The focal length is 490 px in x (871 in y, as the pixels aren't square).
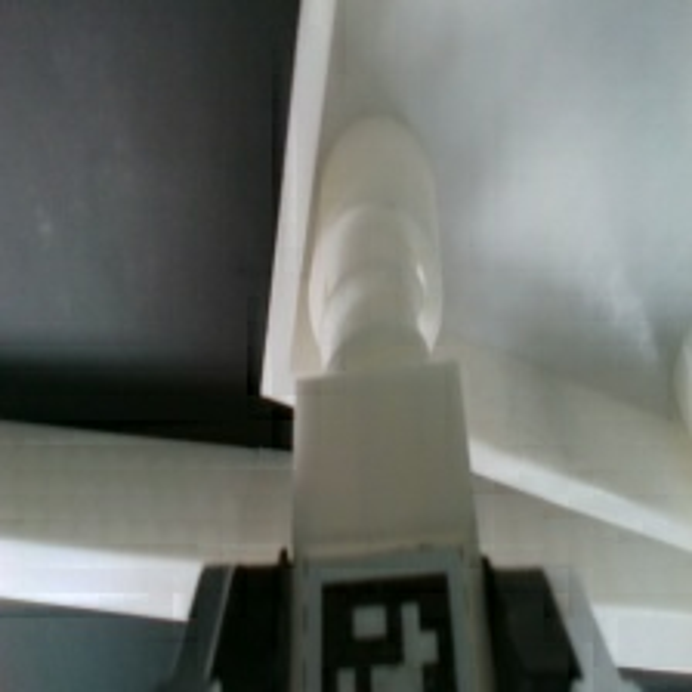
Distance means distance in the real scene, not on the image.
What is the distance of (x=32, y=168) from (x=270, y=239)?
0.071 m

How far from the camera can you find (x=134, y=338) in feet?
0.552

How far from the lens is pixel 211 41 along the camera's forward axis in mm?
129

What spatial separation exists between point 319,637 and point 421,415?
0.025 metres

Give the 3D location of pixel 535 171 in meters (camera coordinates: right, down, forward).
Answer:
(0.050, -0.026, 0.133)

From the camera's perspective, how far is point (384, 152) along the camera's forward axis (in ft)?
0.332

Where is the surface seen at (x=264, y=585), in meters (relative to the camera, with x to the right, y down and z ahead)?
(-0.014, 0.022, 0.077)

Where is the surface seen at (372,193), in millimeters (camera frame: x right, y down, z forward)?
(4, -16, 96)

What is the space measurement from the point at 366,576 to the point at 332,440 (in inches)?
0.53

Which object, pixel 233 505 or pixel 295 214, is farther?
pixel 233 505

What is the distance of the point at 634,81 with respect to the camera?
0.122 metres

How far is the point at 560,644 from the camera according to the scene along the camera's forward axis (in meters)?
0.067

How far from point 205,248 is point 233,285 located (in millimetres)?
11

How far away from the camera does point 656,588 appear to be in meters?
0.164

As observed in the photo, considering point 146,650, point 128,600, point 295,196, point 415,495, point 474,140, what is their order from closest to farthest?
point 415,495
point 295,196
point 474,140
point 128,600
point 146,650

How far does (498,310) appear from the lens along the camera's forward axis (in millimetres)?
150

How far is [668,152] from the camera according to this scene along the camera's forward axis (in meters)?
0.129

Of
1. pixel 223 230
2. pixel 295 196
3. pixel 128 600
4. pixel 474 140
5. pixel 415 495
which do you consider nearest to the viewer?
pixel 415 495

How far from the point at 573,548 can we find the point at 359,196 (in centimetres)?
12.0

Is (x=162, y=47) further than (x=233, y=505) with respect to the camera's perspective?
No

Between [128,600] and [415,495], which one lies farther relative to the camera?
[128,600]

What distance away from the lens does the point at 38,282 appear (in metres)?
0.161

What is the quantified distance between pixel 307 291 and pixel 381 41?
4.3 centimetres
